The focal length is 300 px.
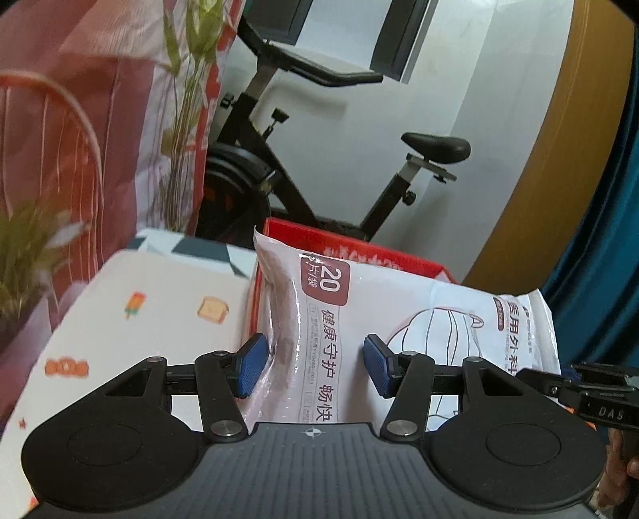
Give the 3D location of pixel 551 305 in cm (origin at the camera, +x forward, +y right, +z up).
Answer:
(81.0, 84.9, -13.1)

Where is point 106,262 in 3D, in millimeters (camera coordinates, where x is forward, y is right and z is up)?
(398, -334, 10)

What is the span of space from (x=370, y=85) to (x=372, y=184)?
42.2cm

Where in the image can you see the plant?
[24,256]

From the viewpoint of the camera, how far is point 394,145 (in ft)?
3.717

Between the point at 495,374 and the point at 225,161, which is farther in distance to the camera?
the point at 225,161

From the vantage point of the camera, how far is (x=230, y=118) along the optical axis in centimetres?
80.5

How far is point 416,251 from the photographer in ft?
4.062

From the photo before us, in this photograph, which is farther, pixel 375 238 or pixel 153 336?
pixel 375 238

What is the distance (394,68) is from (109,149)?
3.945ft

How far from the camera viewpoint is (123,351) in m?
0.291

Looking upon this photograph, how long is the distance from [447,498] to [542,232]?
3.144 ft

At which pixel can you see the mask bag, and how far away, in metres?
[399, 319], 0.160 metres

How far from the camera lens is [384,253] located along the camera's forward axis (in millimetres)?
439

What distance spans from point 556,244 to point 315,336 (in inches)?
38.97

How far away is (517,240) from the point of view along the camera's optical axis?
718 mm

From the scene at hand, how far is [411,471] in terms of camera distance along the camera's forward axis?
0.044m

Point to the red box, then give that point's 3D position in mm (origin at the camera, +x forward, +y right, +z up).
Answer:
(352, 244), at (427, 55, 36)

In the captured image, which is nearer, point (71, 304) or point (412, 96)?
point (71, 304)

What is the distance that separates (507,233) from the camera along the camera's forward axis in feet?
2.329
